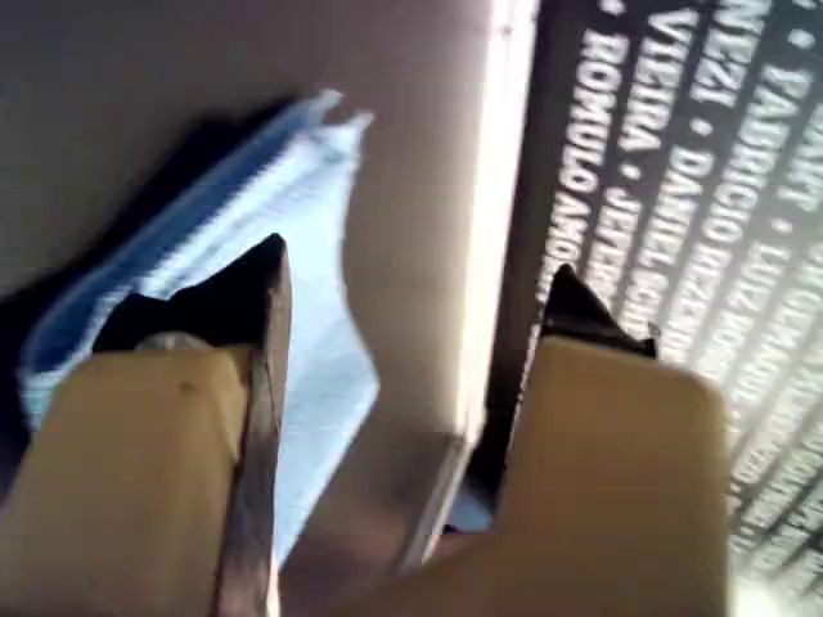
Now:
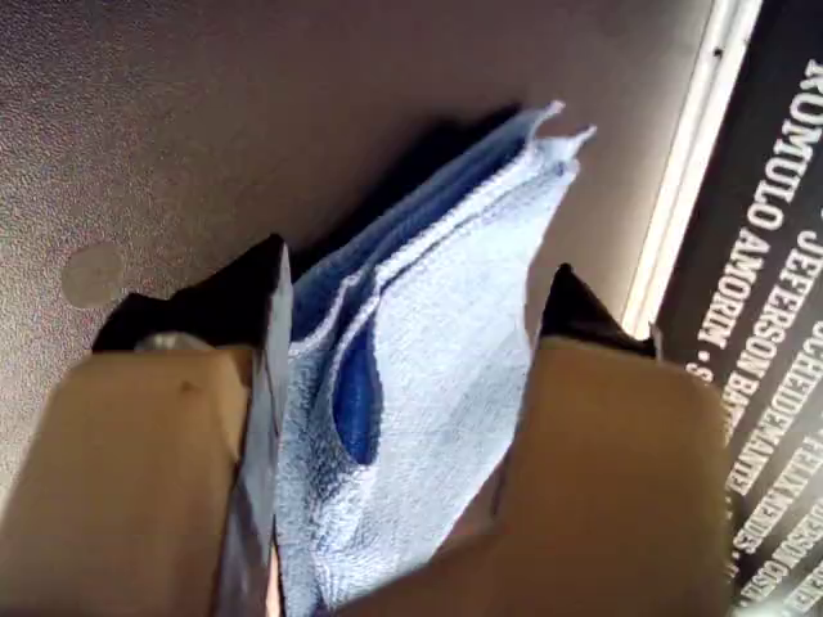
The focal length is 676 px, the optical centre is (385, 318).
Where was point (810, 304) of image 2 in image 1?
[632, 256]
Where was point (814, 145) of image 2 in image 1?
[611, 110]
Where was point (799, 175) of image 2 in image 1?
[602, 139]
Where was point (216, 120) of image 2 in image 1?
out of view
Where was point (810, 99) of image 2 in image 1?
[598, 67]
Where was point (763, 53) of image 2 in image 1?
[551, 28]
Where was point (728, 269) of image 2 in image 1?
[553, 232]
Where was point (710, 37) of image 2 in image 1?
[498, 16]
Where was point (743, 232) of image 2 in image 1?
[562, 197]
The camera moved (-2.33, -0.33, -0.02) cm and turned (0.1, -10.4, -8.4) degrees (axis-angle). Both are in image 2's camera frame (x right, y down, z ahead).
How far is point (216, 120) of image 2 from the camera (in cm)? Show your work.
Same point in image 1: out of view, so can't triangulate
Estimated depth ≈ 13.7 cm
